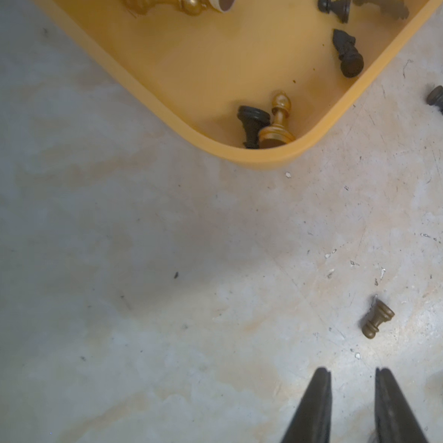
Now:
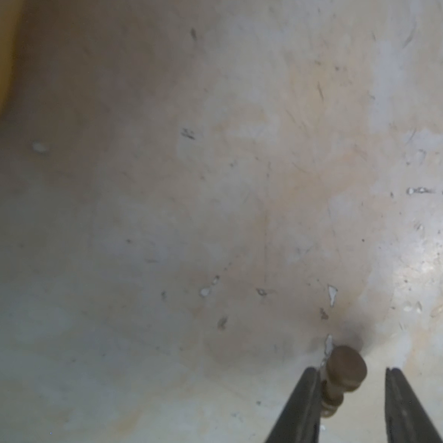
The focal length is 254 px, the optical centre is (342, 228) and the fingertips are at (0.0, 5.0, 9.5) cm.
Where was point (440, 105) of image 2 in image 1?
[436, 205]
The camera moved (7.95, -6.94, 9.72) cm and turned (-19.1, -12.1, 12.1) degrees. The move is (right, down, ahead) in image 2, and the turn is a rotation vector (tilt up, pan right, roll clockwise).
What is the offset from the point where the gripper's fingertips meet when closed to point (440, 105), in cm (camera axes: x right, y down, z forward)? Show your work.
In image 1: (436, 205)
Lens distortion: small
With the camera's turn undone = (436, 205) rotated by (19.1, 12.1, -12.1) degrees = (500, 74)
Shift in x = 500 - 440 = 60 px
Pixels from centre = 500 - 342 = 158 px
Depth = (focal length · move right - pixels from centre · move ahead) / shift = (254 · 7.95 - 158 · 9.72) / 60 = (2019.3 - 1535.76) / 60 = 483.54 / 60 = 8.1 cm
Right of the camera ≈ 3.1 cm
Down from the camera ≈ -3.6 cm
From the fingertips = (right, down, depth) - fingertips = (3.1, -3.6, 8.1) - (0.0, 5.0, 9.5) = (3.1, -8.6, -1.4) cm
Between the fingers? no
